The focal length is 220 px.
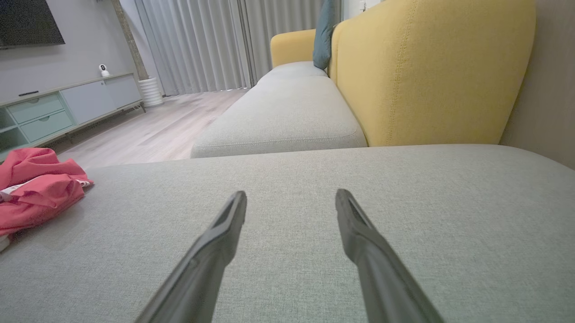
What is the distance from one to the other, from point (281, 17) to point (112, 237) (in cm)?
376.2

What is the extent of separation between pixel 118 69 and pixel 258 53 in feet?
6.423

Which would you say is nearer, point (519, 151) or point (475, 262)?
point (475, 262)

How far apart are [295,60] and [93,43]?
2416 millimetres

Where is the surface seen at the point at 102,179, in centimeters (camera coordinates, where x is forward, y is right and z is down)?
(46.9, -40.4, 0.0)

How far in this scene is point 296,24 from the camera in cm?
320.0

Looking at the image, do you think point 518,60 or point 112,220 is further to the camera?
point 518,60

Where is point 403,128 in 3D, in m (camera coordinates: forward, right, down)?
(0.545, 0.287, -0.127)

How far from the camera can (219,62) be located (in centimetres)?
351.3

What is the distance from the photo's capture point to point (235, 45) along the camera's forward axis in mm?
3375

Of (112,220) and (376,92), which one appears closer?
(112,220)

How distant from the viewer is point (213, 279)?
0.070m

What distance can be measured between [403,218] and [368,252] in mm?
220

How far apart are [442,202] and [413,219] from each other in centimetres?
5.6

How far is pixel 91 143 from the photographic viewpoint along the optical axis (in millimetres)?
1999

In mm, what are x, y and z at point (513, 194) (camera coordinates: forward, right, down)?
(284, 301, 21)

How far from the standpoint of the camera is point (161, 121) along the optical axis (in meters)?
2.385

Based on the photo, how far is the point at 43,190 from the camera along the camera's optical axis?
0.967 feet

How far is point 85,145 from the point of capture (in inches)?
77.81

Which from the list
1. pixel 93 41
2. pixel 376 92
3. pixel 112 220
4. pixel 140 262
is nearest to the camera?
pixel 140 262

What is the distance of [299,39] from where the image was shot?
8.140 ft

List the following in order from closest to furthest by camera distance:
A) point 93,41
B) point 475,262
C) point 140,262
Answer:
point 475,262
point 140,262
point 93,41

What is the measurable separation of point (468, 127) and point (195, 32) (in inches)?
155.89
